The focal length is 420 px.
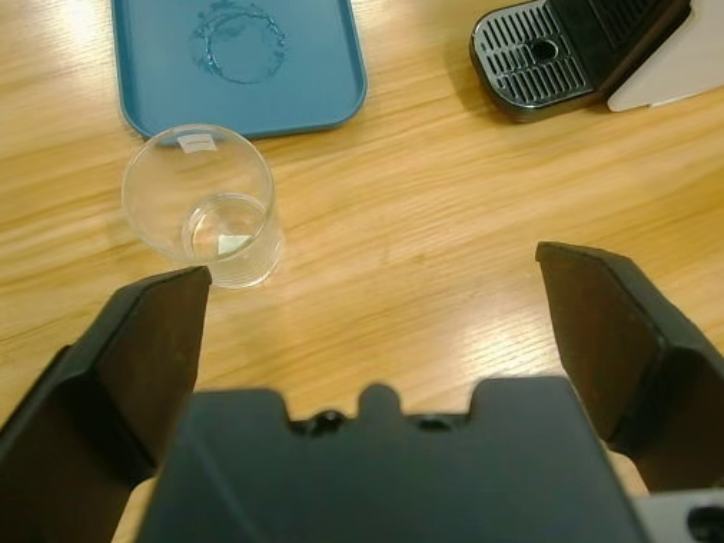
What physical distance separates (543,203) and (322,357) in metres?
0.20

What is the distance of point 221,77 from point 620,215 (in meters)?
0.31

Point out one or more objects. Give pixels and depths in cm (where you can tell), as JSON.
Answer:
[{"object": "glass cup", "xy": [203, 205]}, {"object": "tray", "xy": [236, 27], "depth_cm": 32.9}]

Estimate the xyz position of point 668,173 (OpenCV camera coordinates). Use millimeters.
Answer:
(241, -77, 335)

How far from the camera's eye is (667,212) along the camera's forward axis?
0.33 metres

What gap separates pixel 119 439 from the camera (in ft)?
0.26

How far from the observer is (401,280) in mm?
296

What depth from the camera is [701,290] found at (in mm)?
314

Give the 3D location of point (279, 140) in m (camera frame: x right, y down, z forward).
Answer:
(-0.059, -0.094, 0.312)

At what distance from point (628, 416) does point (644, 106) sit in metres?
0.36

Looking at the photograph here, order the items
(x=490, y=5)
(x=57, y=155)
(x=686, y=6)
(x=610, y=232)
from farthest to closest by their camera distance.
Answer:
(x=490, y=5)
(x=610, y=232)
(x=57, y=155)
(x=686, y=6)

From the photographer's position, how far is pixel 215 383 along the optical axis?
0.881ft

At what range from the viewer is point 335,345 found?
28.1cm

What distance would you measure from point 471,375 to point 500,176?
14.9 cm

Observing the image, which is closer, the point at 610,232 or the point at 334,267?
the point at 334,267

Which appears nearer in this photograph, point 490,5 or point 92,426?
point 92,426

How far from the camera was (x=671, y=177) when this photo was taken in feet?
1.10

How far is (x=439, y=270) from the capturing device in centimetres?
30.0
